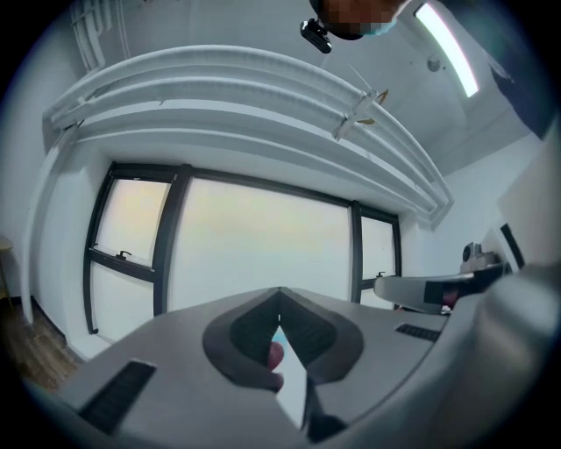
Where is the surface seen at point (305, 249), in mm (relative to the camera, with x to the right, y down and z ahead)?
(224, 219, 1104)

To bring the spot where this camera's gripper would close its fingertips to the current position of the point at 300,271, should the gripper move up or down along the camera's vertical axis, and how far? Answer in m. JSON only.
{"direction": "down", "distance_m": 0.341}

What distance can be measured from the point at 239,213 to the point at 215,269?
1.519 ft

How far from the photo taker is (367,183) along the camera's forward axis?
42.16 inches

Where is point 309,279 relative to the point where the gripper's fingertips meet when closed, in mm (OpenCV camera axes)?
(253, 419, 949)

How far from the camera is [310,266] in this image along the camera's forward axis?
3.563 feet

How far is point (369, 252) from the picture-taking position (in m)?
1.297

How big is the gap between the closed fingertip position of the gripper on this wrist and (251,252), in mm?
907

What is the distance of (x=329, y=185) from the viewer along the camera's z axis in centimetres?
109.4

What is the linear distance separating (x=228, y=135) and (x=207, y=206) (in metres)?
0.549

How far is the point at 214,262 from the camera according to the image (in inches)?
34.78

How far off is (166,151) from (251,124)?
655 mm

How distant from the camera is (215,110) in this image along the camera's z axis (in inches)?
25.86

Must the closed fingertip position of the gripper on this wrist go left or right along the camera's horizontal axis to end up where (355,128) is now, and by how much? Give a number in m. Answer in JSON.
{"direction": "right", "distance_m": 0.508}

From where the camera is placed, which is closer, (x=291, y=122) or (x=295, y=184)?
(x=291, y=122)

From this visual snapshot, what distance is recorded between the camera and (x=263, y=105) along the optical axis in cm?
61.9

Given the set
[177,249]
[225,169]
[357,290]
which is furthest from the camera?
[357,290]

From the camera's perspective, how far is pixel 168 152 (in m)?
0.727

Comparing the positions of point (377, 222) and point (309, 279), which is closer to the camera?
point (309, 279)

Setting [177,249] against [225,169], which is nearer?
[177,249]

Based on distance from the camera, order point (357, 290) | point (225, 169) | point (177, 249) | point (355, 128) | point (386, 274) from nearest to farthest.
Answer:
point (355, 128), point (177, 249), point (225, 169), point (357, 290), point (386, 274)

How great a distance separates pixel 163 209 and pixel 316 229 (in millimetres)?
1270

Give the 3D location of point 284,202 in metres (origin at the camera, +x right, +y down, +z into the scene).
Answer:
(0.045, -0.192, 1.143)

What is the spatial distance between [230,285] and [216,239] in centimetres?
35.0

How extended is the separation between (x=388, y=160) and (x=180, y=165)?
178.2cm

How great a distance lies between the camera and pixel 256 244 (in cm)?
99.9

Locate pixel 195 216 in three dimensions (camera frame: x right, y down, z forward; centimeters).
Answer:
(-63.7, -6.0, 91.2)
